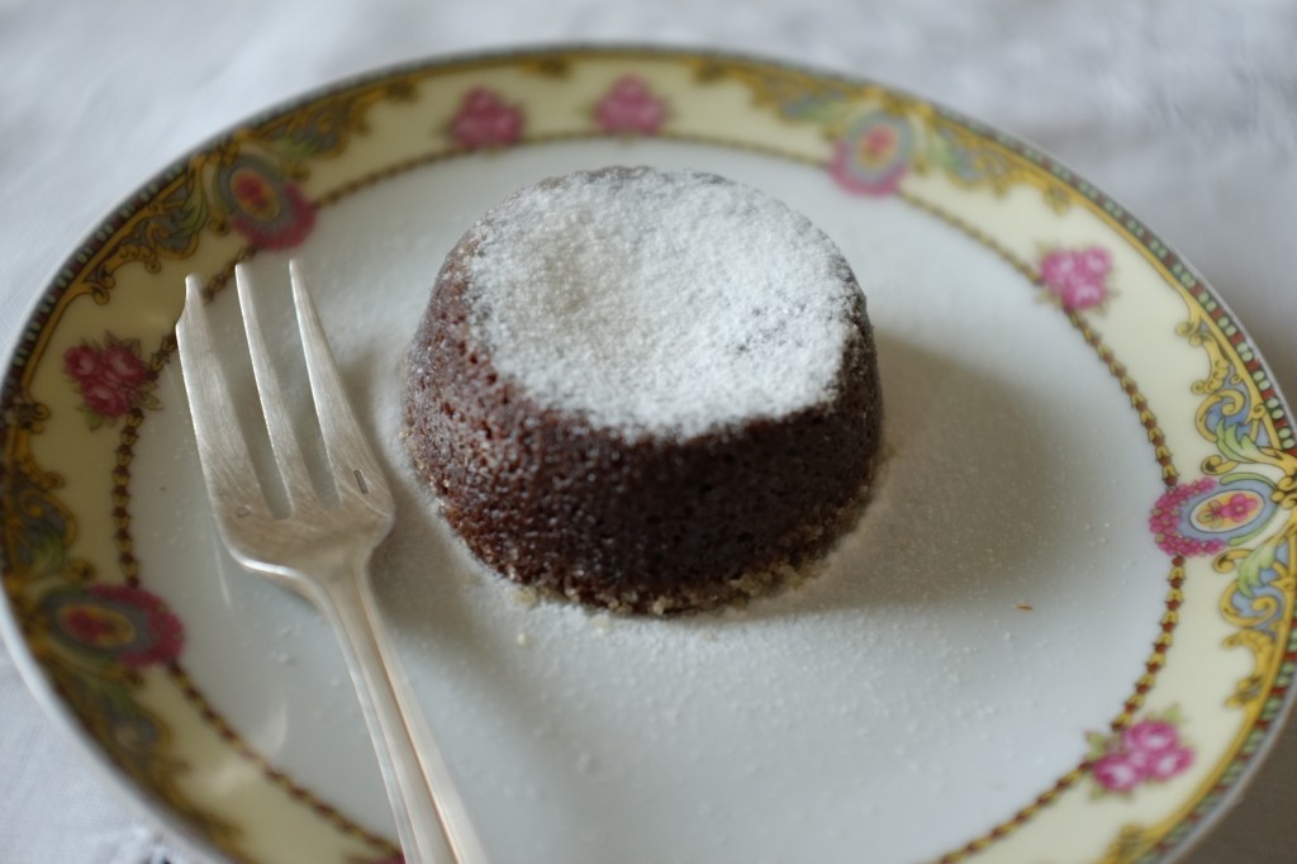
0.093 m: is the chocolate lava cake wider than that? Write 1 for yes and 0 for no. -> 0
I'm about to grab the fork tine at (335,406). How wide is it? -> Just about 0.005 m.
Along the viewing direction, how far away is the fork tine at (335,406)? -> Roughly 0.263 m.
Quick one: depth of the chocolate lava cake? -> It's about 0.247 m away.
